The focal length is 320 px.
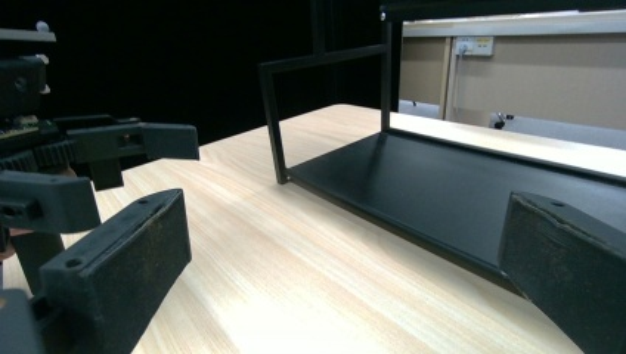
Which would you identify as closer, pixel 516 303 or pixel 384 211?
pixel 516 303

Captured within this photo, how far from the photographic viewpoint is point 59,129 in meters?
0.179

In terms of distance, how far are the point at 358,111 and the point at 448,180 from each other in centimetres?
33.8

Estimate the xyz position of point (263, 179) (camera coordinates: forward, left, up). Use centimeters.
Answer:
(40.3, 6.2, -0.2)

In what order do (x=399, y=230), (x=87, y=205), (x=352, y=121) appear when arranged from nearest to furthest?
(x=87, y=205) < (x=399, y=230) < (x=352, y=121)

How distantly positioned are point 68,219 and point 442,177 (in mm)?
318

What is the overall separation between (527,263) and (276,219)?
0.253m

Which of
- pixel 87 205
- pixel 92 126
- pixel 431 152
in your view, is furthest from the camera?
pixel 431 152

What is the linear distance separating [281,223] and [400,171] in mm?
147

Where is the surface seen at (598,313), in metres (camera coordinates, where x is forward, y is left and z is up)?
(0.066, -0.059, -0.028)

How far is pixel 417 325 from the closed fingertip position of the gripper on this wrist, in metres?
0.130

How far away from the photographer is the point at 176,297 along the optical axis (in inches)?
9.14

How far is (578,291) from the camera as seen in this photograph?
69 millimetres

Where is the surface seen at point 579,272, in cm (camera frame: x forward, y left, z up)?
(6.9, -5.7, -2.0)

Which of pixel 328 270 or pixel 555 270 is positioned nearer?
pixel 555 270

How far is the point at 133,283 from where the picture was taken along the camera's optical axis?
6.9 centimetres

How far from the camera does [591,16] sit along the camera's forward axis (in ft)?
3.834

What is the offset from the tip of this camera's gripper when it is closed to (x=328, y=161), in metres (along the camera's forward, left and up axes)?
(0.291, -0.011, 0.026)

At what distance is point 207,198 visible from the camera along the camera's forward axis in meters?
0.367

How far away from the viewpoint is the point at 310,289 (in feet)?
0.750

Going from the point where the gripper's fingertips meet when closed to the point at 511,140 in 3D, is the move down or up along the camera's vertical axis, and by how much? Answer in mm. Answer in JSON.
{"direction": "up", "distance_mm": 58}

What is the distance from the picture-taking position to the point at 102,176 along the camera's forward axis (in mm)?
197

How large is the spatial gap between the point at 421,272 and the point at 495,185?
0.146 m

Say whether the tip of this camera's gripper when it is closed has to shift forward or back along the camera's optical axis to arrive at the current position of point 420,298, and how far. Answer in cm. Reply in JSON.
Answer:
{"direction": "forward", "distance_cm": 10.1}

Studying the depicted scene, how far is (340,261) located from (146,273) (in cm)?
19.5

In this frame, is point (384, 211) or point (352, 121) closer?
point (384, 211)

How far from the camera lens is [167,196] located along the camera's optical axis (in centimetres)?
8.7
